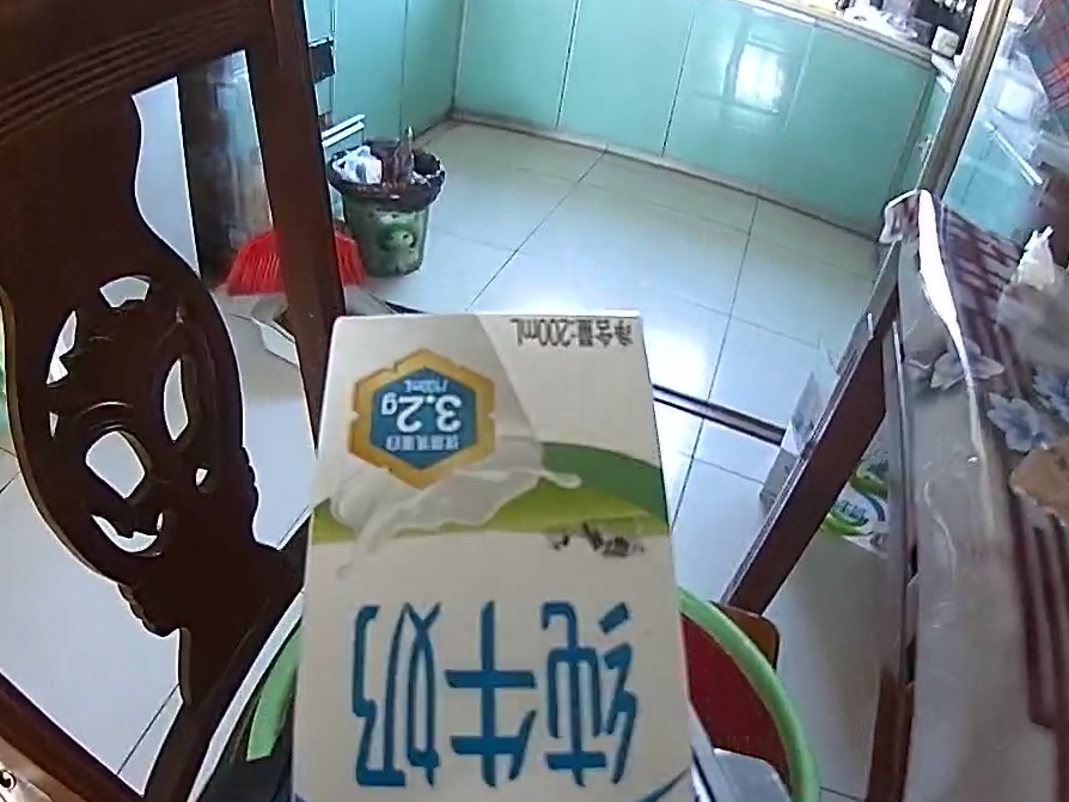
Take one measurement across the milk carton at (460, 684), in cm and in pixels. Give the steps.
True size ~ 5.0 cm
Edge pixels: (298, 684), (684, 684)
Size in pixels = 684 - 298 = 386 px
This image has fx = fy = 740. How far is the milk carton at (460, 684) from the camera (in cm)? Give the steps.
Distance = focal length * true size / size in pixels = 740 * 5.0 / 386 = 9.6 cm
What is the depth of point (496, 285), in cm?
177.4
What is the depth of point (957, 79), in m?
0.849
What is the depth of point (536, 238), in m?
1.965
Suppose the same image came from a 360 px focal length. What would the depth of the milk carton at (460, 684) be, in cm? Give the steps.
Distance = focal length * true size / size in pixels = 360 * 5.0 / 386 = 4.7 cm
